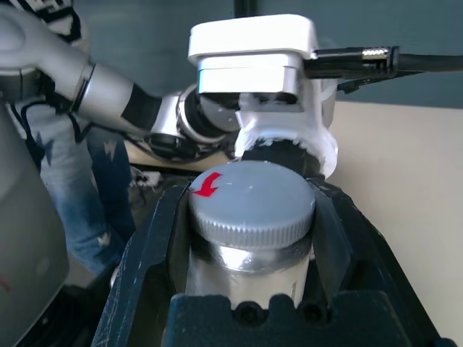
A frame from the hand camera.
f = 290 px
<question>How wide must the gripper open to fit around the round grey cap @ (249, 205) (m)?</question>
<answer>Approximately 0.047 m.</answer>
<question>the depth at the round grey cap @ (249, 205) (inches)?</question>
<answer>Approximately 4.1 in.</answer>
